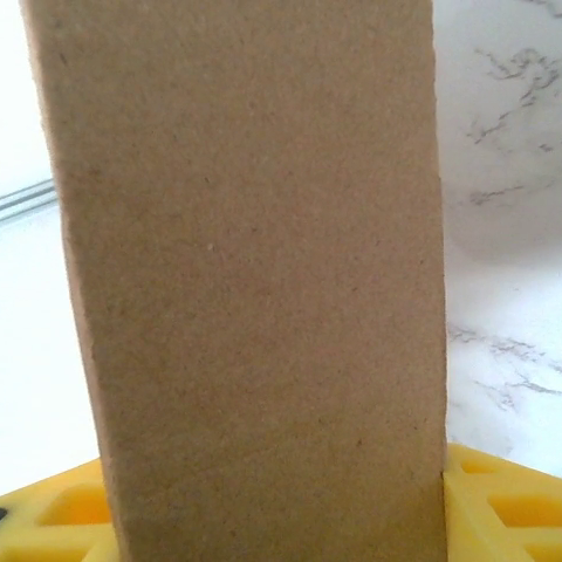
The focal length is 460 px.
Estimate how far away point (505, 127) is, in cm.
17.1
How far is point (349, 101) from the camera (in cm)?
6.2
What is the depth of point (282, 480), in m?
0.065
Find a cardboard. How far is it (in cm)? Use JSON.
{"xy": [244, 149], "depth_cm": 5.7}
